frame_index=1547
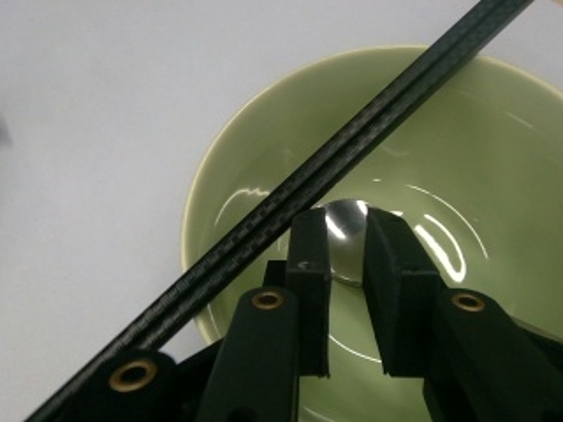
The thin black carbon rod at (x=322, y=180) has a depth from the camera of 9.7 cm.
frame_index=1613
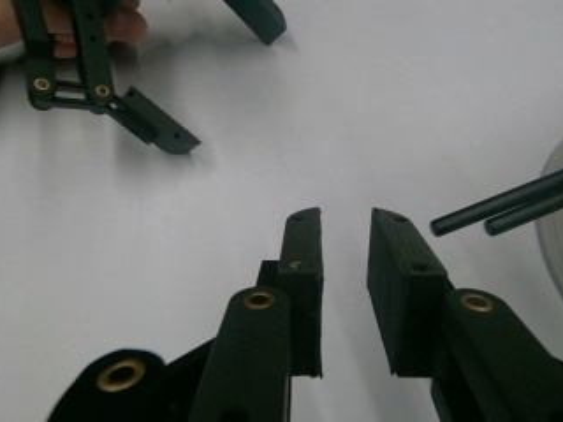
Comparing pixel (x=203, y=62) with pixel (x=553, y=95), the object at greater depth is pixel (x=203, y=62).
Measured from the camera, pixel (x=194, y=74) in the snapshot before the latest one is 23.9 cm away.
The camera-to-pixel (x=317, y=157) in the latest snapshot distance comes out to 20.0 cm.
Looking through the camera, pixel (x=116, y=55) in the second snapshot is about 26.3 cm away.
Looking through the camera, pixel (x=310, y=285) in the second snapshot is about 7.2 cm away.
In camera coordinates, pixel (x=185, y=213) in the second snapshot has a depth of 19.4 cm.
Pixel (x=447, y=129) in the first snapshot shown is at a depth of 13.9 cm.
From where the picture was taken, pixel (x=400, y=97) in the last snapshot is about 21.2 cm away.
